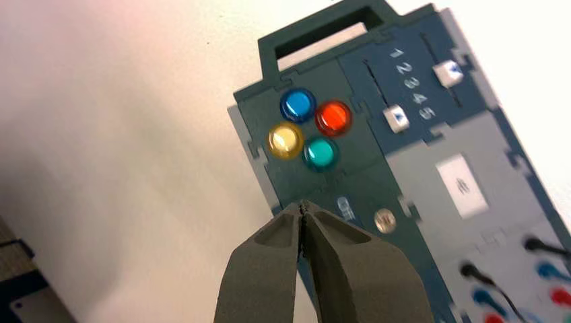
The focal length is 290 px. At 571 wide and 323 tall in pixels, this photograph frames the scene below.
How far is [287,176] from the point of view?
0.831 feet

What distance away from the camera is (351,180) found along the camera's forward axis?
9.82 inches

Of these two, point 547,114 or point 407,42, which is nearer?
point 407,42

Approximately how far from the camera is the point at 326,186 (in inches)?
9.85

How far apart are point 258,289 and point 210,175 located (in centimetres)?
28.7

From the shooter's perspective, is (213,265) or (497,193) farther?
(213,265)

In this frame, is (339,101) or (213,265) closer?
(339,101)

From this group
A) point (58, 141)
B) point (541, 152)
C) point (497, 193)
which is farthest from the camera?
point (58, 141)

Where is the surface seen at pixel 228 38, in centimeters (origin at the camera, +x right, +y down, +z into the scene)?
(-6.9, -15.1, 35.6)

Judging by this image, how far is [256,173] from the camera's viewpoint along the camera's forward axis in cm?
25.7

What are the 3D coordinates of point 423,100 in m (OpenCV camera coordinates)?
(0.122, -0.052, 0.250)

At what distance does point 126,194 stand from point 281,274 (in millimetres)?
337

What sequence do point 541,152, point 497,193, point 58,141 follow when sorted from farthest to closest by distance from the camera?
point 58,141 > point 541,152 > point 497,193

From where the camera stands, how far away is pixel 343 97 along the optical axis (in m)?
0.254

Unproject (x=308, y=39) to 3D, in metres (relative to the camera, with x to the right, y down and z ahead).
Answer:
(0.023, -0.115, 0.273)

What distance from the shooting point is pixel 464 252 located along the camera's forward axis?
240 mm

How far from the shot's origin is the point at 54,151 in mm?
357

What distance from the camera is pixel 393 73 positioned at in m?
0.253

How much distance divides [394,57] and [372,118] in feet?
0.191

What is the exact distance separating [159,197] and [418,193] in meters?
0.285

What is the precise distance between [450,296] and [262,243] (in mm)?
226

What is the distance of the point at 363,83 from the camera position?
0.254 m

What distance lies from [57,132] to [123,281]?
20.4 centimetres
